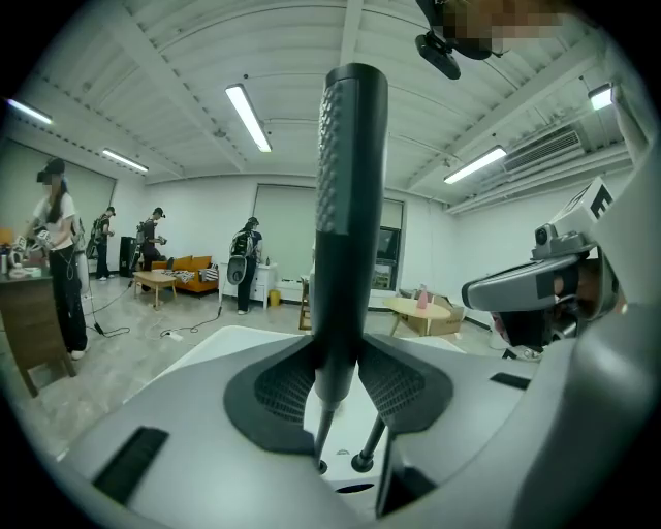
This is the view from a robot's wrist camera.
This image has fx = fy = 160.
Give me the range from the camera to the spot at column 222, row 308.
84.9 inches
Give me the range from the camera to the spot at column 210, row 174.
104.1 inches
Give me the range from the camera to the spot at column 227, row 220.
114.8 inches
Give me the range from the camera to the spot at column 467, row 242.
115.5 inches
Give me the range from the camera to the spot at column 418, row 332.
89.7 inches
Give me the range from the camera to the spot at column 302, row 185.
122.1 inches
